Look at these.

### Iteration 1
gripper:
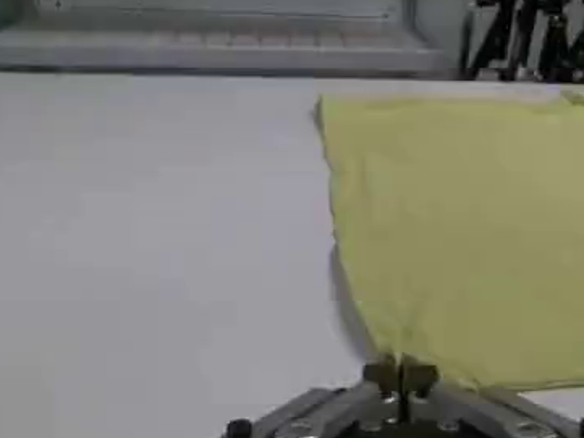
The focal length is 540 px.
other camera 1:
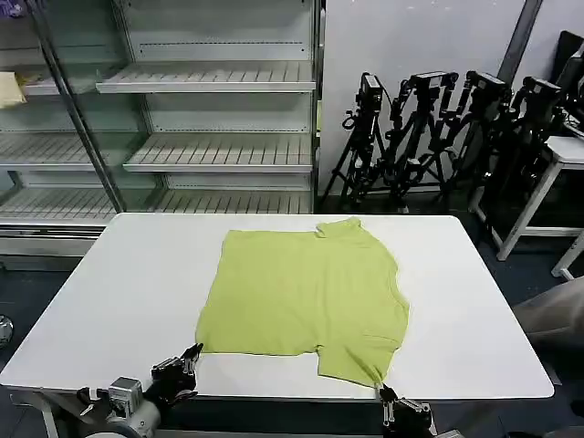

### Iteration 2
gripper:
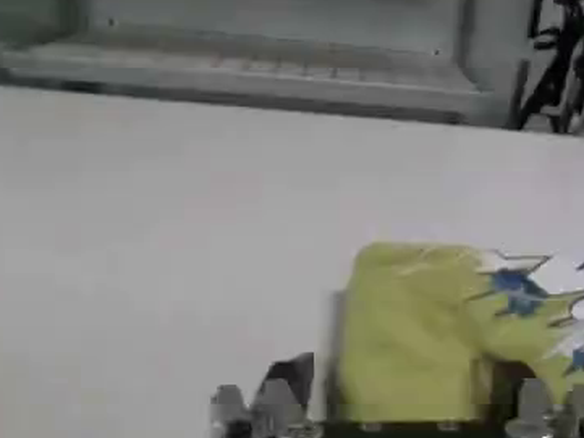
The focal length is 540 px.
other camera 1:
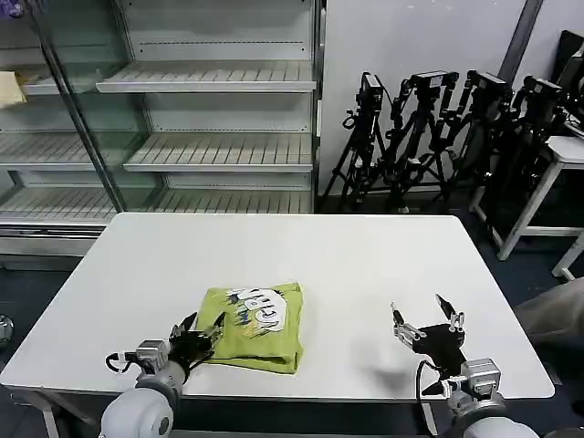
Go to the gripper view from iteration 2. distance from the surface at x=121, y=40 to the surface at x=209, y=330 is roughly 110.5 cm
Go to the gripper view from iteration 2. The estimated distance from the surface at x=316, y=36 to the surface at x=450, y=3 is 33.3 cm.
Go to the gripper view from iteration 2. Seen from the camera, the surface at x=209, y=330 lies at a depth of 25.7 cm.
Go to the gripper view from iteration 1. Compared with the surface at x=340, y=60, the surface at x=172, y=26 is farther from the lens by 16.0 cm.
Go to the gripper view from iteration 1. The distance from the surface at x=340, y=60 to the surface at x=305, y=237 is 79.7 cm.
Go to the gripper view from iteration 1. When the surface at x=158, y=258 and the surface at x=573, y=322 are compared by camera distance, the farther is the surface at x=158, y=258.
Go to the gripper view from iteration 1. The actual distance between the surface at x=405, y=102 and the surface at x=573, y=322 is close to 35.3 cm.
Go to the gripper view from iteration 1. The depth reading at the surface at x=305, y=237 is 33.0 cm.
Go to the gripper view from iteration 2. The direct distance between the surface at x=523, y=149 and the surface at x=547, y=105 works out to 80.3 cm.
